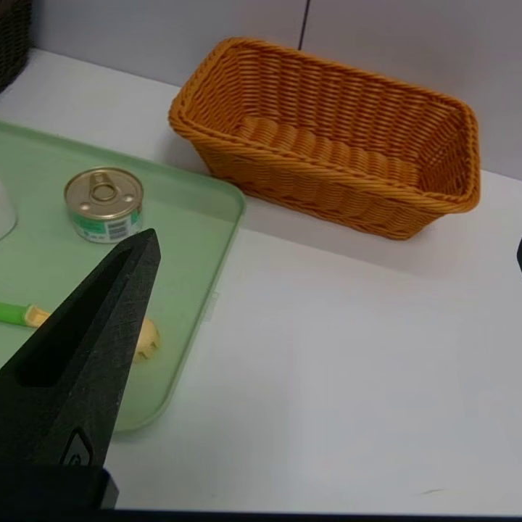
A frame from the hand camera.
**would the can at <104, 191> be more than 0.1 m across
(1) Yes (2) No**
(2)

